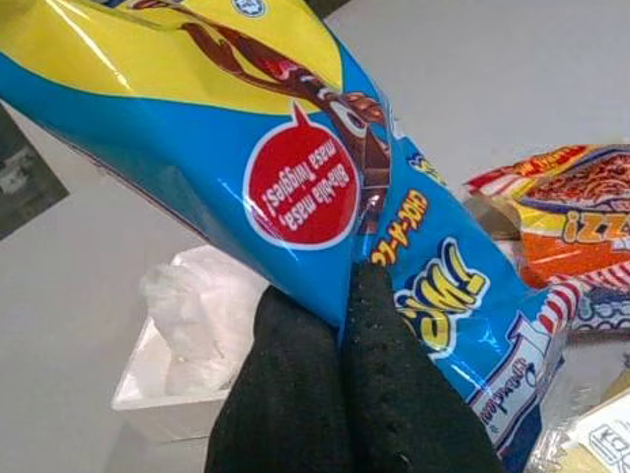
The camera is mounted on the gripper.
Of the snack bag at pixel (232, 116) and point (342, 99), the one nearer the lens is the snack bag at pixel (232, 116).
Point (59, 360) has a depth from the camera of 34.5 centimetres.
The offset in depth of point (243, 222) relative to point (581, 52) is -31.6 centimetres.
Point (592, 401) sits 20.8 centimetres from the camera.
